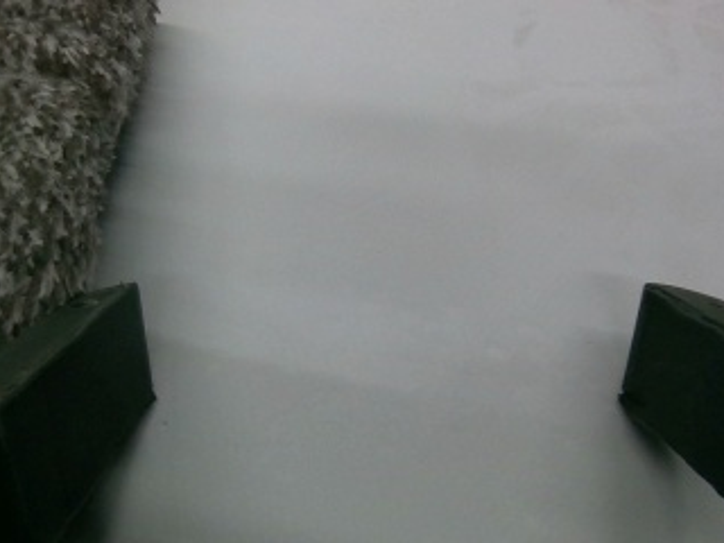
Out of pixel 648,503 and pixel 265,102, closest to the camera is pixel 648,503.
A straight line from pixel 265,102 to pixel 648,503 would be 12.5 cm long.
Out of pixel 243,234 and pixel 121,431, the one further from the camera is pixel 243,234.
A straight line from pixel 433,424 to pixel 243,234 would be 6.0 cm long.
